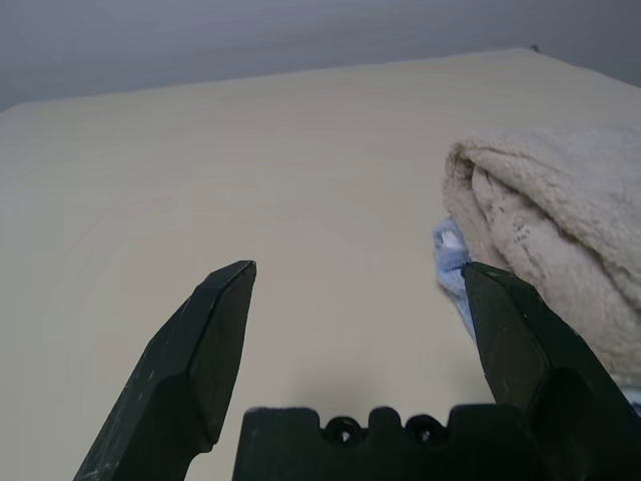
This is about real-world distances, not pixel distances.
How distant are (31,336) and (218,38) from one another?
698 mm

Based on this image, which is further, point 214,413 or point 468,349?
point 468,349

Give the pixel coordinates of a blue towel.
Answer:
(451, 252)

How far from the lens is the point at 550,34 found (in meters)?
0.794

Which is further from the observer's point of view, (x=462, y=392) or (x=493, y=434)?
(x=462, y=392)

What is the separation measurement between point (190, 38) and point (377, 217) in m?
0.644

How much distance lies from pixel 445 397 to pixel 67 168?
1.923ft

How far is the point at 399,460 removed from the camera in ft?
0.205

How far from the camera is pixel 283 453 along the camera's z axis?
0.063 meters

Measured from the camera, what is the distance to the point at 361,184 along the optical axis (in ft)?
1.411

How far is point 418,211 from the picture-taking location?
1.201 ft

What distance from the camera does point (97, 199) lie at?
0.459 m

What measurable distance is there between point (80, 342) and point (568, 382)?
0.883 feet

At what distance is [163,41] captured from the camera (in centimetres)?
78.6

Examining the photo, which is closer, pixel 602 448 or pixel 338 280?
pixel 602 448

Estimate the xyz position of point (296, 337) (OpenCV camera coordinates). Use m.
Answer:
(-0.011, 0.059, 0.242)

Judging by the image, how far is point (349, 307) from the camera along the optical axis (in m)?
0.262

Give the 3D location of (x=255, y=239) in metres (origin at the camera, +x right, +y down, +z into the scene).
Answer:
(-0.052, -0.001, 0.347)
